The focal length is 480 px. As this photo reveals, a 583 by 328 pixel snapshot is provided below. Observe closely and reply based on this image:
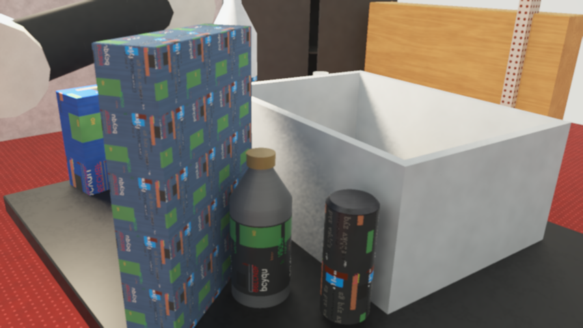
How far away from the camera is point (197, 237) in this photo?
0.468 meters

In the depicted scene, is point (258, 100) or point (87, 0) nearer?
point (87, 0)

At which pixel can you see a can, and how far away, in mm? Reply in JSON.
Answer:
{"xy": [348, 256], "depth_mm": 461}

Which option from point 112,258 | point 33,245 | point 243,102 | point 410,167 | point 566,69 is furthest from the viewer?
point 566,69

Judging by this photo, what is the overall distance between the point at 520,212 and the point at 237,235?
14.36 inches

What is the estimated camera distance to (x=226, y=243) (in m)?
0.541

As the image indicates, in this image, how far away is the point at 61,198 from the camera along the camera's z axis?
756 millimetres

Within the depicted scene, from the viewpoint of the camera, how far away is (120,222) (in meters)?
0.425

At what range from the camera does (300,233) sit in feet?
2.077

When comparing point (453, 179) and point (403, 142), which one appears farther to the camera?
point (403, 142)

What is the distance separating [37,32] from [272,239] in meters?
0.295

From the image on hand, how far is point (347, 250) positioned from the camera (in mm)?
459

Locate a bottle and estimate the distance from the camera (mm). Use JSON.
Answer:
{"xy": [260, 233], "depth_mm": 485}

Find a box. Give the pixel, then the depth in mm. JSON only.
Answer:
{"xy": [174, 163], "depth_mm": 407}

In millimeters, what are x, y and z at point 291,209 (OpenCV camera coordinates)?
(0, 48, 504)

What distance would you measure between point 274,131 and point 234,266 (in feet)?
0.659

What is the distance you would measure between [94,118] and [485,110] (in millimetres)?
585

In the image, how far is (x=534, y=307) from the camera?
0.531 m

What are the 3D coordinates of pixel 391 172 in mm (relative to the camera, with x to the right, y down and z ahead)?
(98, 9, 469)

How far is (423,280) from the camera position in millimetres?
532
